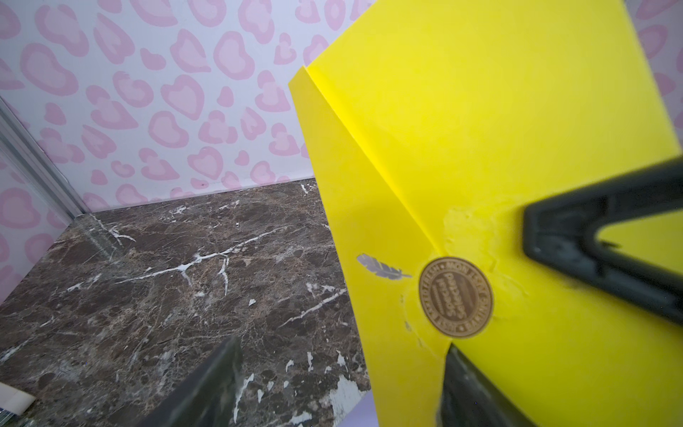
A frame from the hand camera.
how do i move the hand so it points straight at the yellow envelope, left/right and up/down
(Unit: cm) Positive means right and up.
Answer: (+4.0, +8.2)
How far does the round bronze seal sit to either side of the jaws (cm)? Count right as positive.
Answer: +3.6
Given the gripper's current pointing direction, how far ahead of the fingertips is the yellow envelope (cm)?
Answer: 1.4
